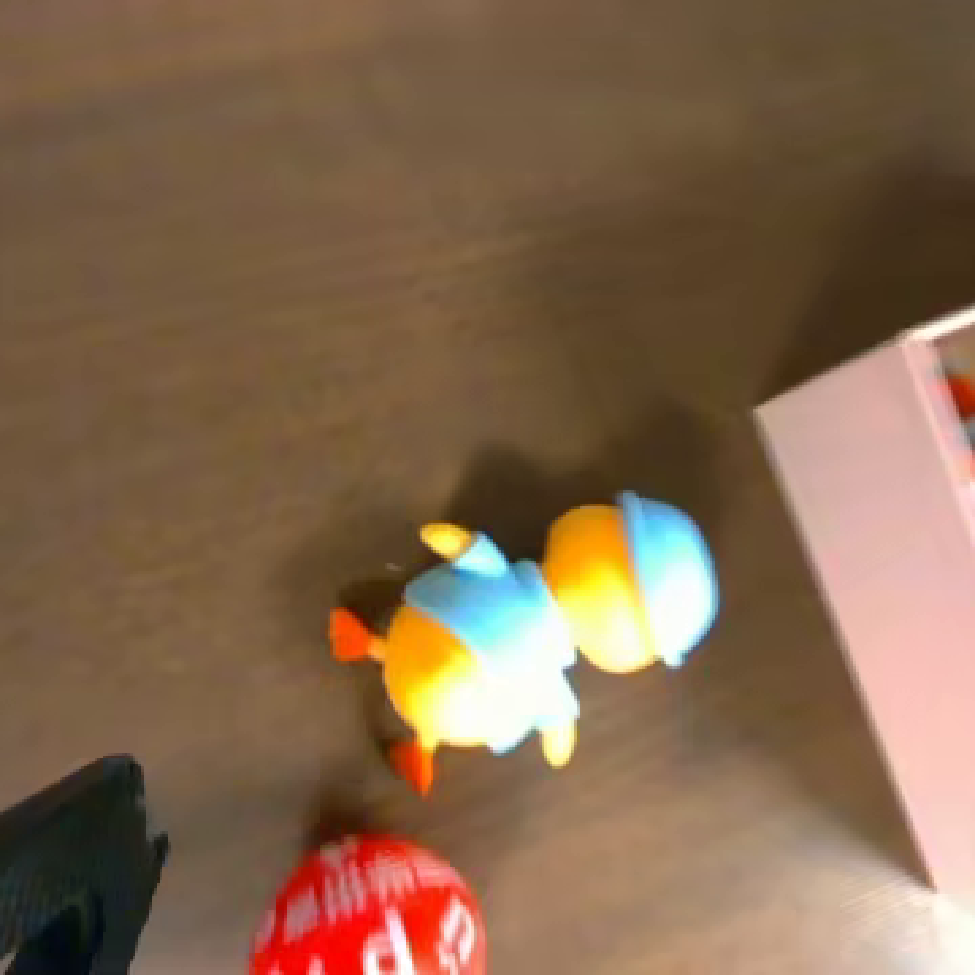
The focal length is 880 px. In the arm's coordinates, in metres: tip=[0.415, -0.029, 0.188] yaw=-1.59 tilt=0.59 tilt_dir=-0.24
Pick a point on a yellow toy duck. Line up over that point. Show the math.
Yellow toy duck: pixel (491, 621)
Going straight down, the gripper lands at: (497, 672)
Offset right in the image ≈ -0.002 m
Offset up in the image ≈ 0.014 m
Image right, in the arm's axes = (cos(yaw), sin(yaw)) = (cos(-1.59), sin(-1.59)) = (-0.019, -1.000)
Image up, in the arm's axes = (-sin(yaw), cos(yaw)) = (1.000, -0.019)
Move = offset right × image right + offset up × image up = -0.002 × (-0.019, -1.000) + 0.014 × (1.000, -0.019) = (0.014, 0.002) m
New position = tip + move = (0.415, -0.029) + (0.014, 0.002) = (0.429, -0.027) m
Distance to move = √(0.014² + 0.002²) = 0.014 m
Lined up before the move (within 0.02 m)? 0.014 < 0.02, so yes
